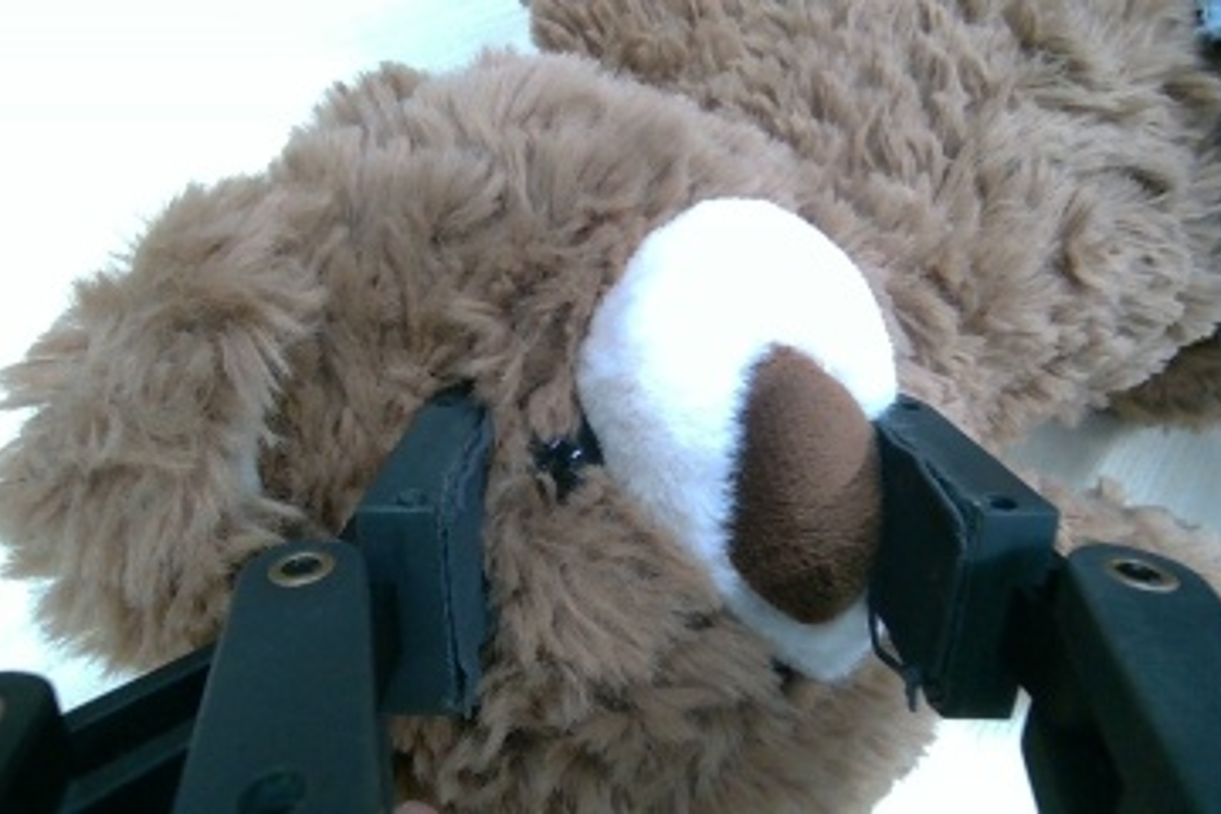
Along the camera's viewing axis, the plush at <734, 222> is 0.113 m out.
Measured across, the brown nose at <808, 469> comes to 0.019 m.
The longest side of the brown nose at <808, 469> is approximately 0.034 m.
